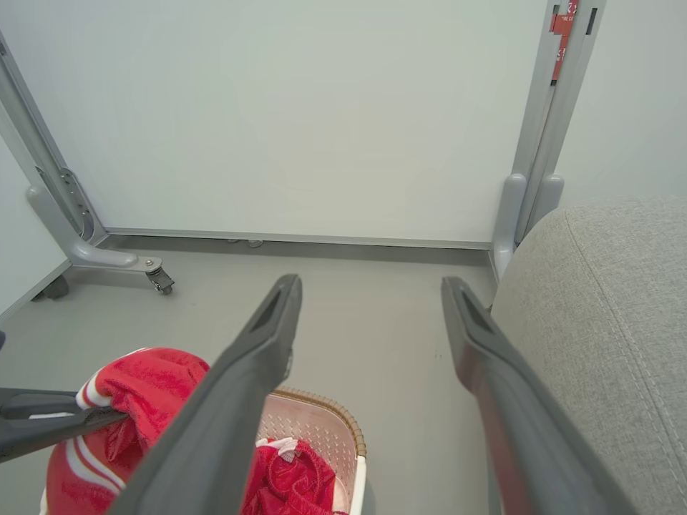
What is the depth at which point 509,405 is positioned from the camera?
67 mm

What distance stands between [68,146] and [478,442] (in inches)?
38.30

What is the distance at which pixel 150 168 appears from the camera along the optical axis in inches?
30.07

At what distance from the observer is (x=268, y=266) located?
85.2 centimetres

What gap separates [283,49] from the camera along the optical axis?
58.3 centimetres

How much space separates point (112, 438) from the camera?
0.811ft

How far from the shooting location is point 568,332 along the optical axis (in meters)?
0.27

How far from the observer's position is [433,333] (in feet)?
2.14

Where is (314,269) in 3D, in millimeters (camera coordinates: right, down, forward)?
(-68, 28, 829)

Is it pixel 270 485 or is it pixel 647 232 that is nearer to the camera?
pixel 647 232

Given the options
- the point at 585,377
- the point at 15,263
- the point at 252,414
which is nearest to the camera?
the point at 252,414

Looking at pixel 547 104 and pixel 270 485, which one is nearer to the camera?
pixel 270 485

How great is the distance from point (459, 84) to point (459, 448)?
0.56 meters

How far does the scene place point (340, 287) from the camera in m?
0.77

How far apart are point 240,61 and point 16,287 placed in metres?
0.60

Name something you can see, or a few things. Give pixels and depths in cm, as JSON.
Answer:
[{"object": "pale wall panel", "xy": [294, 107], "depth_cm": 63.8}, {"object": "grey frame leg", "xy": [80, 244], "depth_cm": 76.9}]

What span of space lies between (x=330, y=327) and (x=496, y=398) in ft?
2.06

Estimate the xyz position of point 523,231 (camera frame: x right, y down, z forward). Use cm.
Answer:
(36.5, -5.3, 69.5)
